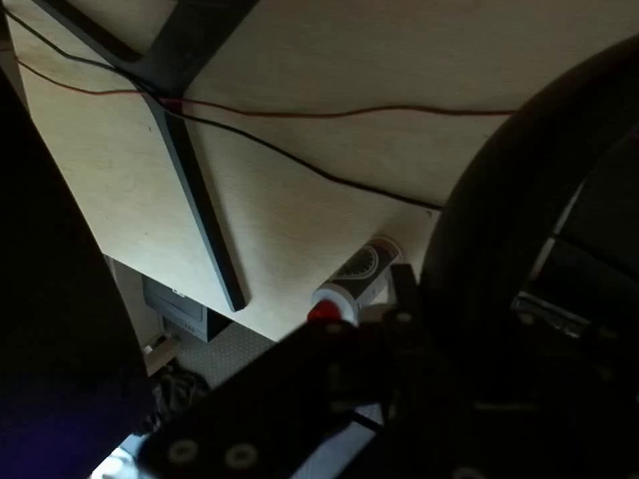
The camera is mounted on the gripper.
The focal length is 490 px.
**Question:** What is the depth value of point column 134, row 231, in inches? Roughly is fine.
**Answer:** 27 inches.

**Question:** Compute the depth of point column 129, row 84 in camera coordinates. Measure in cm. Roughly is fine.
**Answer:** 55 centimetres.

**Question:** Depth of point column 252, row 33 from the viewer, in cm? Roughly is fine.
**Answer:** 43 centimetres.

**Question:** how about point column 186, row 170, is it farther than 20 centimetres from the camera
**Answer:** Yes.

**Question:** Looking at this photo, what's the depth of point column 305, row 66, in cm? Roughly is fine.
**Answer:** 42 centimetres.

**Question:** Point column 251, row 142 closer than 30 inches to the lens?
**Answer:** Yes.

